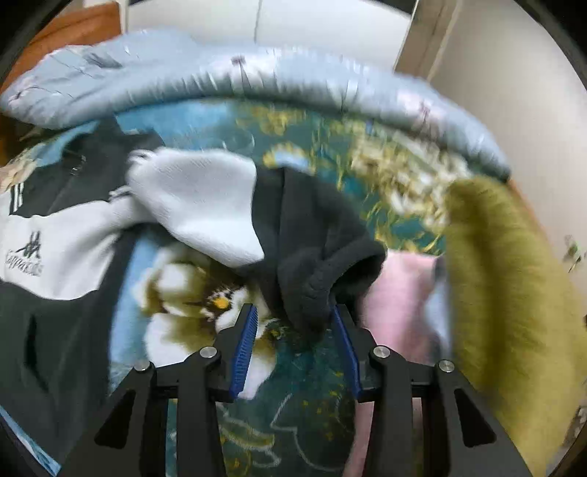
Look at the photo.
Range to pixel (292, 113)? Somewhere near 0.386 m.
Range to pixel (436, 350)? Somewhere near 0.099 m.
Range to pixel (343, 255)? Somewhere near 0.131 m.
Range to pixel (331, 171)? Somewhere near 0.291 m.
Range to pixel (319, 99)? Somewhere near 0.392 m.
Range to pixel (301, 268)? Somewhere near 0.152 m.
